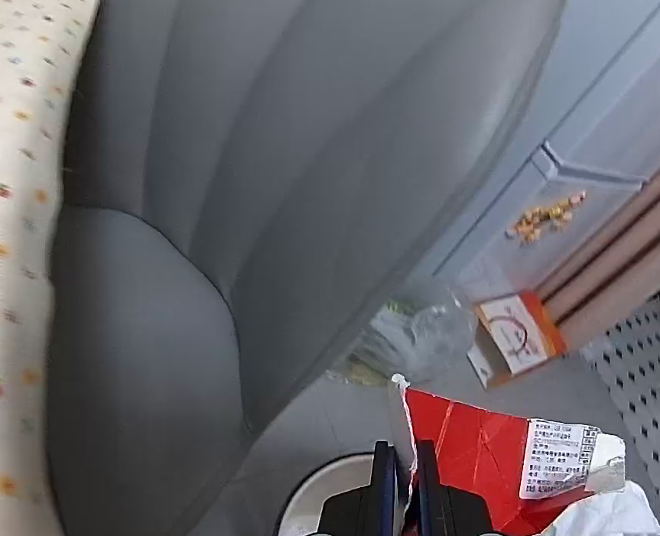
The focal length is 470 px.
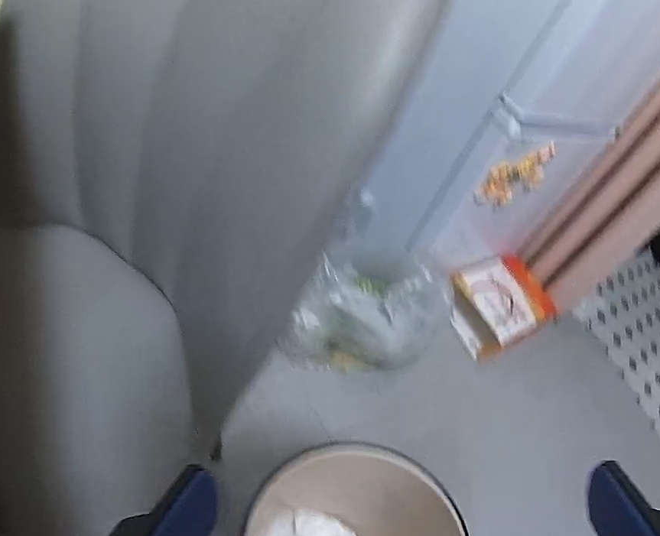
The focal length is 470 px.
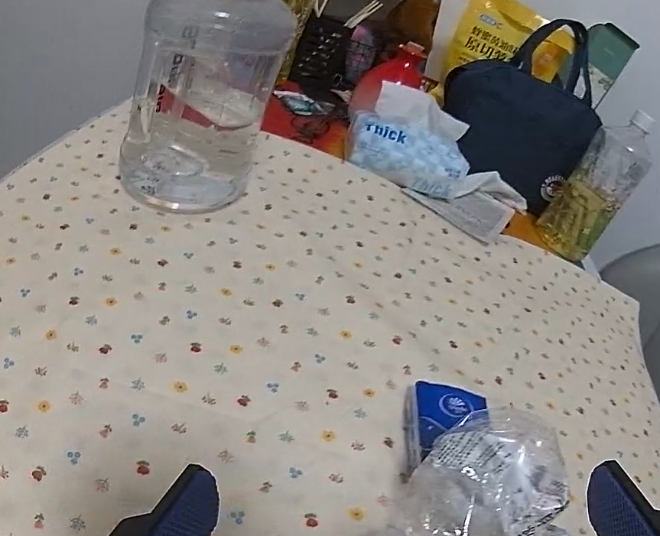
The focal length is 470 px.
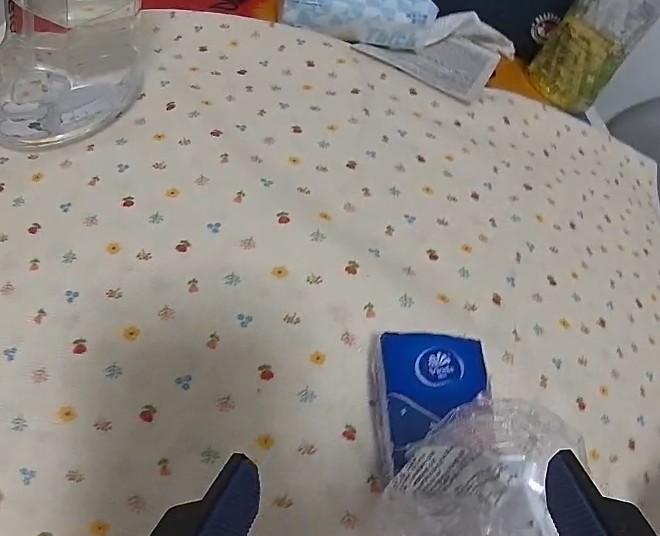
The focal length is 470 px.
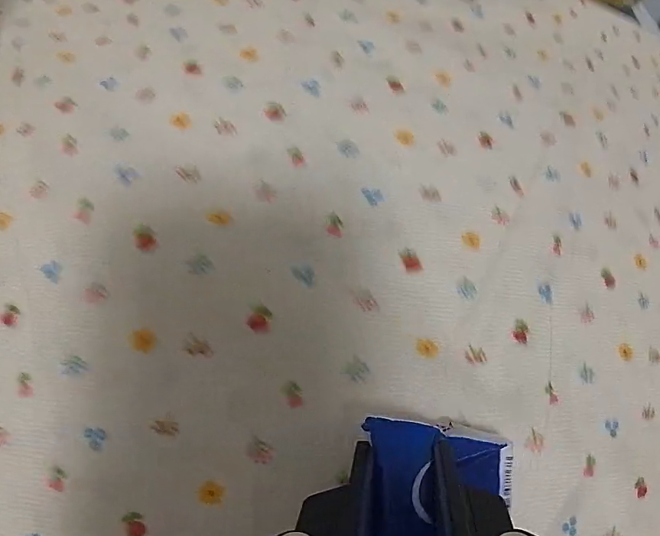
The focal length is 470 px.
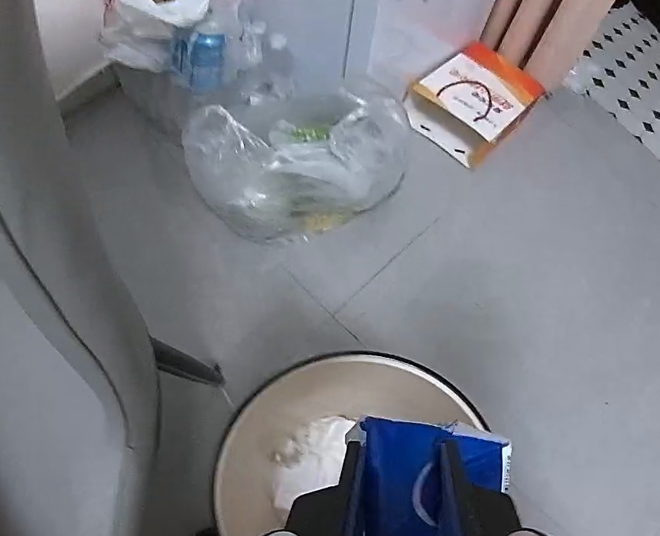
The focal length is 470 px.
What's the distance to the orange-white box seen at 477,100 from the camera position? Its depth is about 917 millimeters.
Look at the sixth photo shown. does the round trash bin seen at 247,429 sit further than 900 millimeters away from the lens No.
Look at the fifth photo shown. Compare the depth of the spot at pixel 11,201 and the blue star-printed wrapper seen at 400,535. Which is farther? My answer is the spot at pixel 11,201.
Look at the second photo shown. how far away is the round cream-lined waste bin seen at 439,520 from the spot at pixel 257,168 408 millimeters
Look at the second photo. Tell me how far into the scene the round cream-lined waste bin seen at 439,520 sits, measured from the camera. 454 millimeters from the camera.
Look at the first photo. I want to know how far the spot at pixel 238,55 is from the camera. It's roughly 417 millimeters from the lens.
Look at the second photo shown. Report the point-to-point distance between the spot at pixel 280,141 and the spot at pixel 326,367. Straight line: 759 millimeters.
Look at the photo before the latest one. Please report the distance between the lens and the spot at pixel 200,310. Maybe 141 millimeters.
